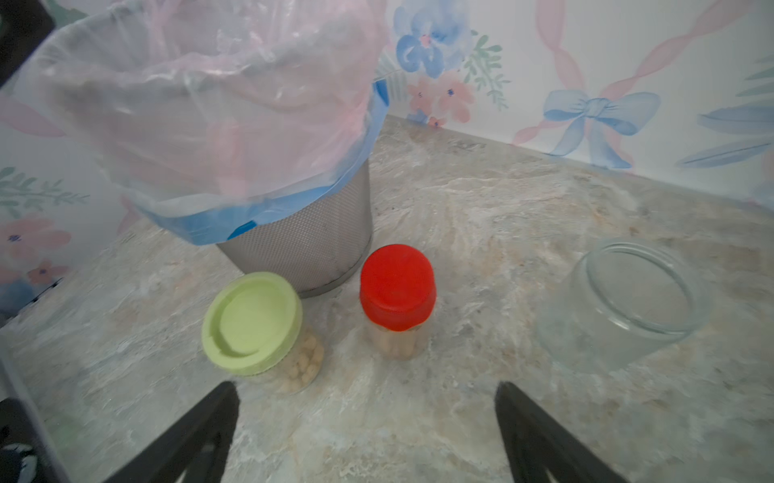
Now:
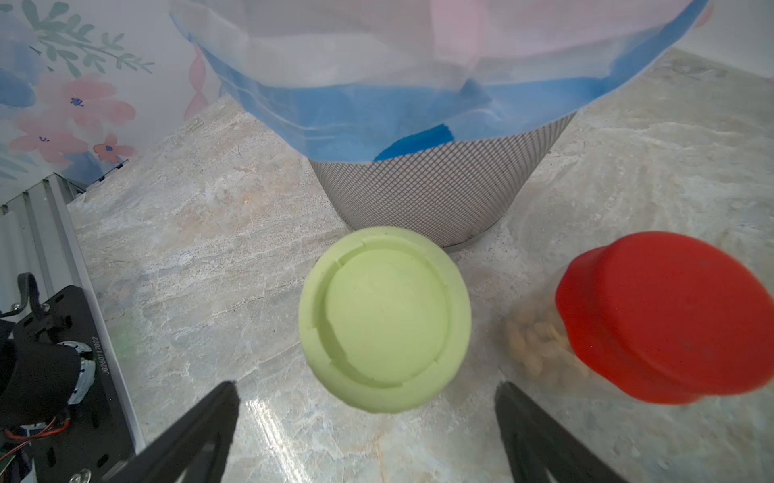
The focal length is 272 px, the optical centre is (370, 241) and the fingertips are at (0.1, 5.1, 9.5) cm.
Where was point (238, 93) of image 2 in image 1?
[155, 220]
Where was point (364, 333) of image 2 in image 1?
[238, 334]
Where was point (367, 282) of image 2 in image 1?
[245, 306]
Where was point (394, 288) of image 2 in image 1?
[256, 305]
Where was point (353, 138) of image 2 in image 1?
[215, 231]
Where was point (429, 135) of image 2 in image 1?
[248, 224]
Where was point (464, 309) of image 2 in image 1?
[293, 304]
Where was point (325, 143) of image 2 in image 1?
[202, 236]
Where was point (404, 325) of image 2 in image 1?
[260, 323]
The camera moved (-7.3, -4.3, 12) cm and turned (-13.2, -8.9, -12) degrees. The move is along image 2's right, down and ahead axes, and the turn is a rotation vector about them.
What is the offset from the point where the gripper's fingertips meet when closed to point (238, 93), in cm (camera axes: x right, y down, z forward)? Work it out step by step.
In image 1: (155, 220)
Lens distortion: small, but non-square pixels can throw off triangulation
Depth by eye ≈ 11.6 cm
Right of the camera ≈ -5.6 cm
Down from the camera ≈ -5.9 cm
Offset = (right, down, depth) - fingertips = (-5.6, -5.9, 11.6) - (0.1, 5.1, 9.5) = (-5.7, -11.0, 2.1) cm
Would the fingertips close on that exact spot? no
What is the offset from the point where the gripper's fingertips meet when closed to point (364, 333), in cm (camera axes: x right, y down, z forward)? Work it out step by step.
In image 1: (238, 334)
Lens distortion: small
Corrected for the turn = (238, 334) rotated by (13.2, 8.9, 12) degrees = (282, 243)
Disparity in y = 243 - 333 = -90 px
Pixels from centre = 243 - 241 = 2 px
Depth = (focal length · move down - pixels from centre · move ahead) / disparity = (272 · (-4.3) - 2 · 12) / (-90) = (-1169.6 - 24) / (-90) = -1193.6 / (-90) = 13.3 cm
Right of the camera ≈ -0.3 cm
Down from the camera ≈ 4.1 cm
Offset = (right, down, depth) - fingertips = (-0.3, 4.1, 13.3) - (0.1, 5.1, 9.5) = (-0.4, -1.0, 3.8) cm
Would the fingertips close on that exact spot? no
